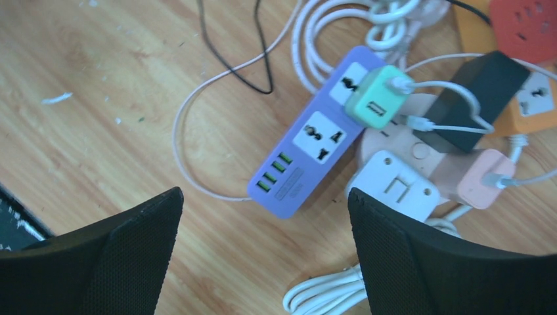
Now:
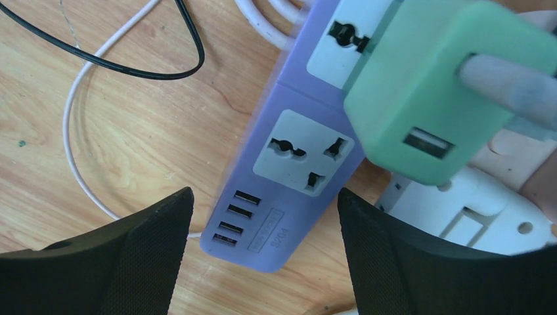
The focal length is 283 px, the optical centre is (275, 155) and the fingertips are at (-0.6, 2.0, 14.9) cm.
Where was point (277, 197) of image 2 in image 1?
[301, 160]
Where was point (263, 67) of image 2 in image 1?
[300, 102]
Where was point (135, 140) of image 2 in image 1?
[215, 129]
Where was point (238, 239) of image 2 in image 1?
[271, 187]
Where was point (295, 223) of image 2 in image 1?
[307, 181]
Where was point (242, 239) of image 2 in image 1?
[273, 188]
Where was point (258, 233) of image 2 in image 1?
[284, 185]
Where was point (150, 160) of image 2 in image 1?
[219, 143]
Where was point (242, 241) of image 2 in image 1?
[273, 190]
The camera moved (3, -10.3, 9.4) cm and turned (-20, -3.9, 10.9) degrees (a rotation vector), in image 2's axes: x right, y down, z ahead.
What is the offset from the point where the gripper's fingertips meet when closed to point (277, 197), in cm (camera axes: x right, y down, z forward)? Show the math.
In image 1: (301, 160)
Lens distortion: small
Corrected for the turn = (301, 160) rotated by (20, 3.9, -10.9) degrees = (313, 50)
Parallax in y = 50 - 197 = -147 px
Pixels from centre = 50 - 155 = -105 px
Depth = (focal length * move down - pixels from centre * move ahead) / parallax = (283 * (-10.3) - (-105) * 9.4) / (-147) = (-2914.9 - (-987)) / (-147) = -1927.9 / (-147) = 13.1 cm
Right of the camera = (x - centre x) * depth / focal length = (277 - 275) * 13.1 / 283 = 0.1 cm
Down from the camera = (y - centre y) * depth / focal length = (197 - 155) * 13.1 / 283 = 1.9 cm
From the fingertips = (right, down, depth) - fingertips = (0.1, 1.9, 13.1) - (-0.6, 2.0, 14.9) = (0.7, -0.1, -1.8) cm
Is that point where the fingertips would close? maybe
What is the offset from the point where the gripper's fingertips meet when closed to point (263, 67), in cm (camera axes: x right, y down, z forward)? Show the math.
In image 1: (300, 102)
Lens distortion: small
Corrected for the turn = (300, 102) rotated by (20, 3.9, -10.9) degrees = (302, -19)
Parallax in y = -19 - 67 = -86 px
Pixels from centre = -19 - 155 = -174 px
Depth = (focal length * move down - pixels from centre * move ahead) / parallax = (283 * (-10.3) - (-174) * 9.4) / (-86) = (-2914.9 - (-1635.6)) / (-86) = -1279.3 / (-86) = 14.9 cm
Right of the camera = (x - centre x) * depth / focal length = (263 - 275) * 14.9 / 283 = -0.6 cm
Down from the camera = (y - centre y) * depth / focal length = (67 - 155) * 14.9 / 283 = -4.6 cm
From the fingertips = (right, down, depth) - fingertips = (-0.6, -4.6, 14.9) - (-0.6, 2.0, 14.9) = (0.0, -6.6, 0.0) cm
Is that point where the fingertips would close? no
